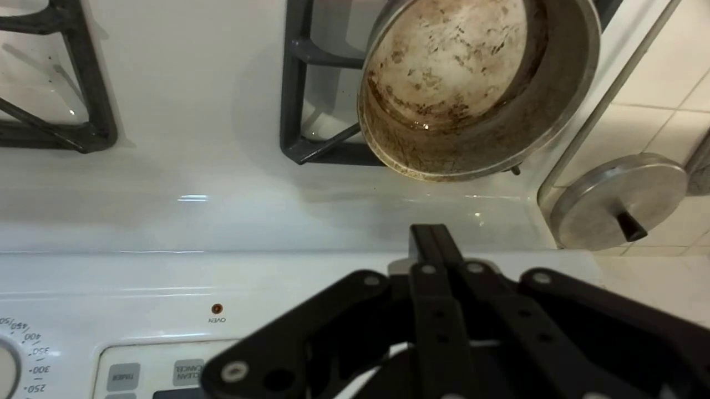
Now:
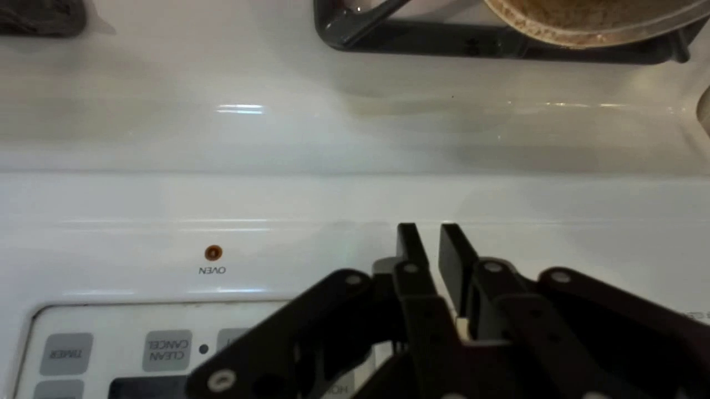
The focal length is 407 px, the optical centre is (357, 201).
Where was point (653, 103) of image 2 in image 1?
[509, 195]
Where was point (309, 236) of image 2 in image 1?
[277, 296]
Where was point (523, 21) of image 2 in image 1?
[406, 169]
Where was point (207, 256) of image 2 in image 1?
[213, 311]
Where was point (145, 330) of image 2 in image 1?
[173, 359]
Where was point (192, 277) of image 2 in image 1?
[203, 325]
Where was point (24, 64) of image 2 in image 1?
[61, 166]
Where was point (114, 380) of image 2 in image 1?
[155, 392]
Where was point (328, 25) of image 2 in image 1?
[290, 148]
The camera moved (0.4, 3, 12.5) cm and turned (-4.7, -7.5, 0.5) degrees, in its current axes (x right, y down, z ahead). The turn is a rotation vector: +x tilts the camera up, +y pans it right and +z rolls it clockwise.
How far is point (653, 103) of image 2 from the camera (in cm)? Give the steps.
In image 1: (509, 195)
Lens distortion: small
With the camera's turn undone = (509, 195) rotated by (4.7, 7.5, -0.5) degrees = (574, 158)
Disparity in x = 574 − 653 = -79 px
Pixels from centre = 574 − 357 = 217 px
Depth = (focal length × move right − pixels from centre × move ahead) / disparity = (407 × 0.4 − 217 × 12.5) / (-79) = (162.8 − 2712.5) / (-79) = -2549.7 / (-79) = 32.3 cm
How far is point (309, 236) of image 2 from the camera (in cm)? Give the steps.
In image 1: (277, 296)
Lens distortion: small
With the camera's turn undone = (277, 296) rotated by (4.7, 7.5, -0.5) degrees = (333, 261)
Disparity in y = 261 − 236 = 25 px
Pixels from centre = 261 − 201 = 60 px
Depth = (focal length × move down − pixels from centre × move ahead) / disparity = (407 × 3 − 60 × 12.5) / 25 = (1221 − 750) / 25 = 471 / 25 = 18.8 cm
